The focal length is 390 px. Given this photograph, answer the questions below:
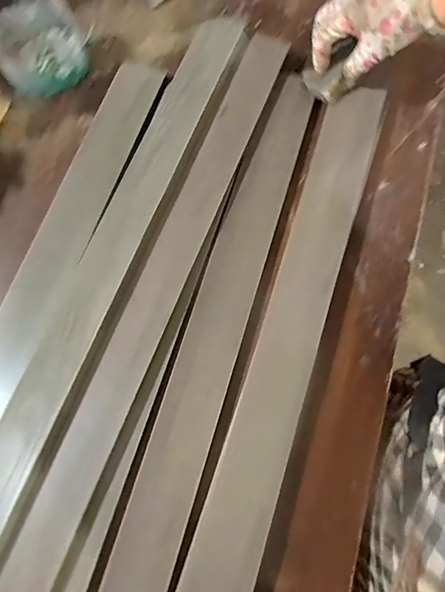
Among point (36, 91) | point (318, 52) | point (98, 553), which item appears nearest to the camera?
point (98, 553)

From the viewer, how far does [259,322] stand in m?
0.418

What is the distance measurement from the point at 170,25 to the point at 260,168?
273 mm

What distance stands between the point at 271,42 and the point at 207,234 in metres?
0.264

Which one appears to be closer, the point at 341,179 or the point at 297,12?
the point at 341,179

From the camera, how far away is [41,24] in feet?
1.561

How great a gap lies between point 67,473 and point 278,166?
40.0 centimetres

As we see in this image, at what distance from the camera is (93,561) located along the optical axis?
378 millimetres

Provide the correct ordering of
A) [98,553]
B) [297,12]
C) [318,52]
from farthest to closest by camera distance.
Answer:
[297,12], [318,52], [98,553]

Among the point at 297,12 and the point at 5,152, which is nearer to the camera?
the point at 5,152

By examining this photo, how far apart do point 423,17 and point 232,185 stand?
0.232m

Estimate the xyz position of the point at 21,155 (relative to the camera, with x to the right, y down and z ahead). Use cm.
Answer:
(-24.8, -17.4, 48.2)

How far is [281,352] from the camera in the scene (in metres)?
0.407

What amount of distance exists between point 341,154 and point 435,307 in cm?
103.5

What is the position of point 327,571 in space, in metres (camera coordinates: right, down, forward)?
(0.104, 0.272, 0.386)

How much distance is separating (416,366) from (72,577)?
0.446 m

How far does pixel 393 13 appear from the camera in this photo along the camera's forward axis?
0.360 metres

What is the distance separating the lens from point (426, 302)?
1301 millimetres

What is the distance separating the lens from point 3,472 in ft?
1.235

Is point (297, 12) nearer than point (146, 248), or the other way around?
point (146, 248)

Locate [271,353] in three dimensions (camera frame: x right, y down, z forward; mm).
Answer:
(51, 60, 407)

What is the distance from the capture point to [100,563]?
15.01 inches

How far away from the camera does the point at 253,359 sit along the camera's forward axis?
16.04 inches
